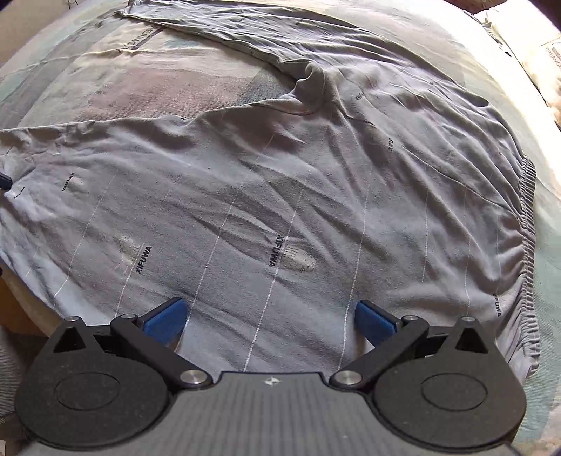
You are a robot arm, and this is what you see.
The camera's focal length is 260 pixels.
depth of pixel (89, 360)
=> ~53 millimeters
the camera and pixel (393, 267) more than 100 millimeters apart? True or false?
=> True
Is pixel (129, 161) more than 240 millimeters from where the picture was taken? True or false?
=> False
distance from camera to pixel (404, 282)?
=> ~150 millimeters
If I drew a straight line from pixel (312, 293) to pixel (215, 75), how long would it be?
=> ~229 millimeters
